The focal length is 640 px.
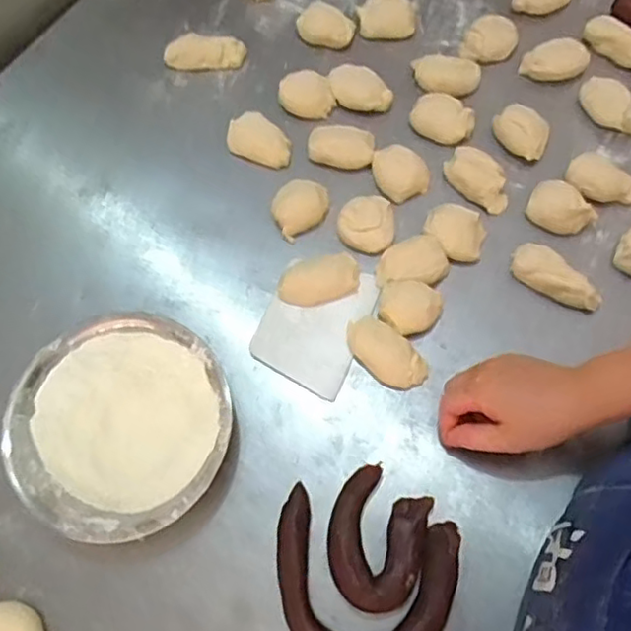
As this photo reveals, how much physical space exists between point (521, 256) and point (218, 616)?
0.424 m

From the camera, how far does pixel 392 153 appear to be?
2.135ft

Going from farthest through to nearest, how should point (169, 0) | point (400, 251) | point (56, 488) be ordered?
1. point (169, 0)
2. point (400, 251)
3. point (56, 488)

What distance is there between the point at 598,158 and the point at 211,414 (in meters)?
0.459

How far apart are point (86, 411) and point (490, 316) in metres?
0.388

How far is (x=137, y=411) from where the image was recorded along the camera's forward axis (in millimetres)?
572

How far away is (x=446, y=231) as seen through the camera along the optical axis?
2.072 ft

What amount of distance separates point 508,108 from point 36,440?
0.568 m

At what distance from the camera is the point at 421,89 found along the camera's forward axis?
0.718 m

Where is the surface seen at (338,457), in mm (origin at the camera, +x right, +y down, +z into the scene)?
(21, 128, 576)

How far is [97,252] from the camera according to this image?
0.682 metres

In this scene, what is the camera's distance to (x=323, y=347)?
2.013ft

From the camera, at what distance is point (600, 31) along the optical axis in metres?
0.713

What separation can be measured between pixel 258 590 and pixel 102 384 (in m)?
0.226

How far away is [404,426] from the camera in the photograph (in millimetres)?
586

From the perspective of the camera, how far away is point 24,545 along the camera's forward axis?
0.562 metres

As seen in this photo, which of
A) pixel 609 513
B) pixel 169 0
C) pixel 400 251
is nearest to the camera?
pixel 609 513

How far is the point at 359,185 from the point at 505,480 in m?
0.329

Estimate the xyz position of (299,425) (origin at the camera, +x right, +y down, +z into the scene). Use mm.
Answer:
(-15, 101, 587)

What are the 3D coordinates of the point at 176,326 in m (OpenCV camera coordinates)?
(-0.126, 0.010, 0.582)

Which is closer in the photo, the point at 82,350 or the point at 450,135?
the point at 82,350

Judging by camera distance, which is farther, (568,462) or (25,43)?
(25,43)

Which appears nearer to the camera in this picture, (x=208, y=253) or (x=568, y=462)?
(x=568, y=462)
